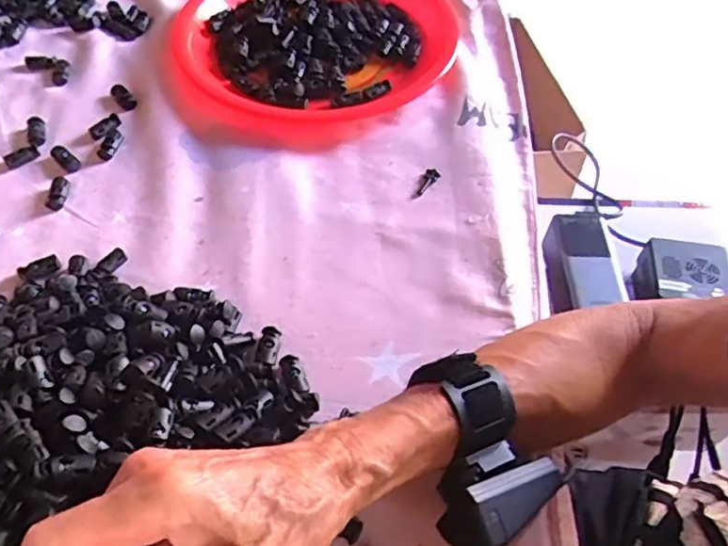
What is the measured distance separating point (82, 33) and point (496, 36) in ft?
1.330

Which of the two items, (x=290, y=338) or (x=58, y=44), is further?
(x=58, y=44)

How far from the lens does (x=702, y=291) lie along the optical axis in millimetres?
572

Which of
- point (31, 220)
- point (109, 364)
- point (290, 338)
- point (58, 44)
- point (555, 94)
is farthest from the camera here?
point (555, 94)

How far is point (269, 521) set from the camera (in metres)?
0.228

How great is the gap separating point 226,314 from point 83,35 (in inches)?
14.39

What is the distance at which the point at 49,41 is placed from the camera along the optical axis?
0.581 meters

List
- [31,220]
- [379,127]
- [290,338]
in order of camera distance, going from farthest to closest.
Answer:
[379,127], [31,220], [290,338]

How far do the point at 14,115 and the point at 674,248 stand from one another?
2.051ft

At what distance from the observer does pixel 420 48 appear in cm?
57.3

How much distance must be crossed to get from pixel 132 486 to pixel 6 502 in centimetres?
11.8

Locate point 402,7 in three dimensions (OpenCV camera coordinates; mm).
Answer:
(39, -270, 618)

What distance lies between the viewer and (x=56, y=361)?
1.116ft

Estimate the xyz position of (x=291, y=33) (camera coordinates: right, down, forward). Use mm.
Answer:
(-69, -228, 579)

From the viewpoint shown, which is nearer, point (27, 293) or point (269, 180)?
point (27, 293)

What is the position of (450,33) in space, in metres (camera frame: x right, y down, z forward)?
(0.082, -0.226, 0.575)

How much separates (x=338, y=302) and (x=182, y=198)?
0.155 meters

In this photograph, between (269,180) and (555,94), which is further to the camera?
(555,94)

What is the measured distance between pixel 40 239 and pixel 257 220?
161mm

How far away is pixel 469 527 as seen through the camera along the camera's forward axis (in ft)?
0.965

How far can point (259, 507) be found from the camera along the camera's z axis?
230mm

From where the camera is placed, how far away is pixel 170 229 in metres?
0.454

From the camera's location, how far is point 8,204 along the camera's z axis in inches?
18.40
